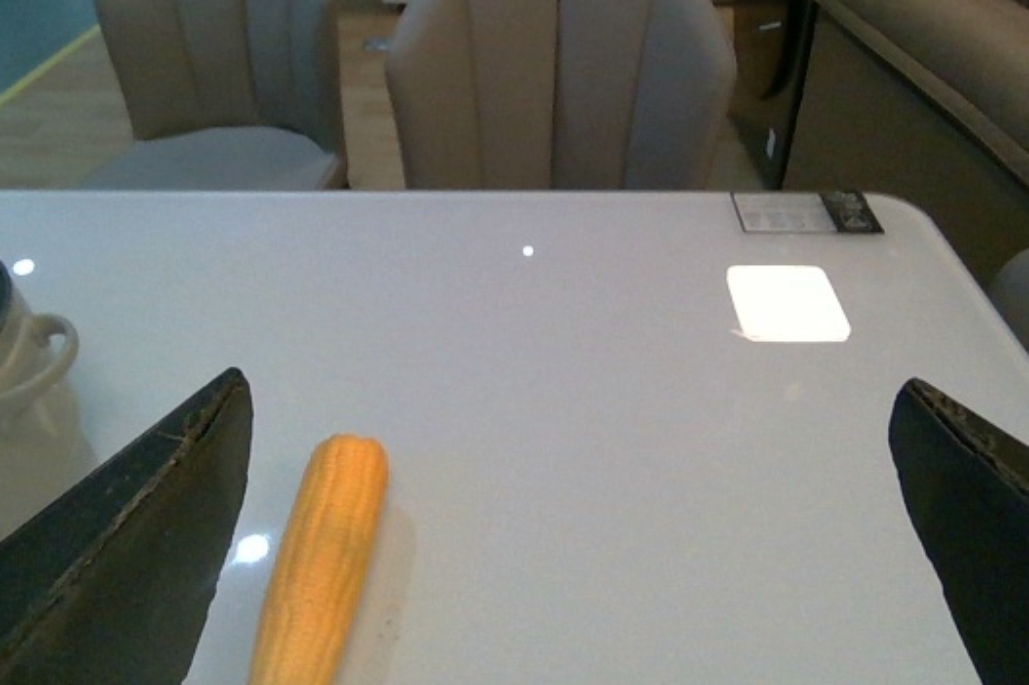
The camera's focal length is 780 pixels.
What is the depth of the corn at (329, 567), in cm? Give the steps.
Actual span ~ 4.7 cm
Endpoints: (277, 553), (364, 577)
Span in pixels = sqrt((364 - 277)**2 + (577 - 553)**2) = 90 px
Distance = focal length * actual span / span in pixels = 780 * 4.7 / 90 = 40.7 cm
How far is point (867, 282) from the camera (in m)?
0.701
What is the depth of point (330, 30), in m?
1.292
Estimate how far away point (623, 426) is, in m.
0.558
